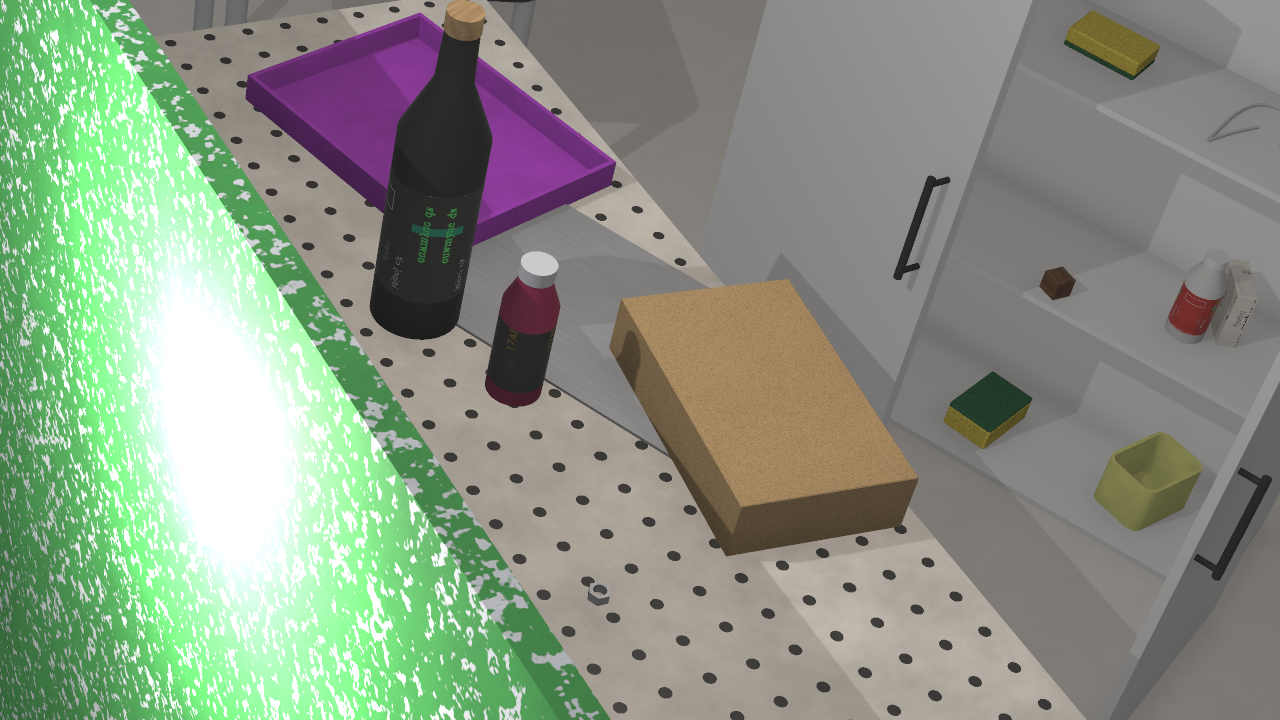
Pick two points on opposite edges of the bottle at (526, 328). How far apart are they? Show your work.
Real size: about 4.5 cm
Edges: (497, 322), (553, 334)
Apparent size = sqrt((553 - 497)^2 + (334 - 322)^2) = 57 px
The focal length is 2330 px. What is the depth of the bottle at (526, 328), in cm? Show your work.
Distance = focal length * real size / apparent size = 2330 * 4.5 / 57 = 183.9 cm
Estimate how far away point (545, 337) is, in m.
1.86
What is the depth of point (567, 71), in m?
3.77
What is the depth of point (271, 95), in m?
2.11
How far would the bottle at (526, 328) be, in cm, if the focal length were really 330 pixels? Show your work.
Distance = focal length * real size / apparent size = 330 * 4.5 / 57 = 26.1 cm
